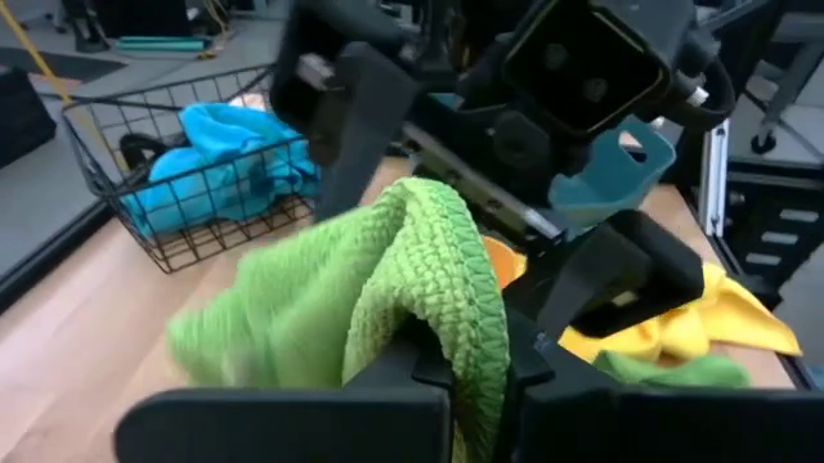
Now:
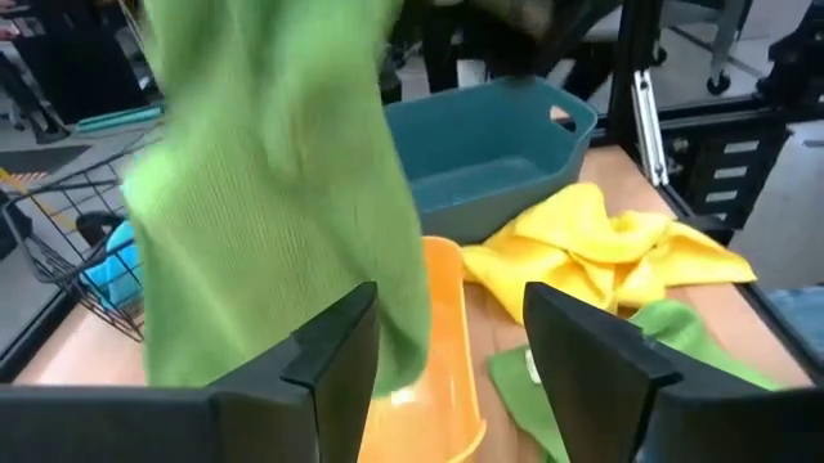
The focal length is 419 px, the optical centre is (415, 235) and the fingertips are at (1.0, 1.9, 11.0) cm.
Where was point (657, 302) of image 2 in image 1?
[704, 357]
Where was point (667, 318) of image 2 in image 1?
[721, 375]
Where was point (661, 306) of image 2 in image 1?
[711, 362]
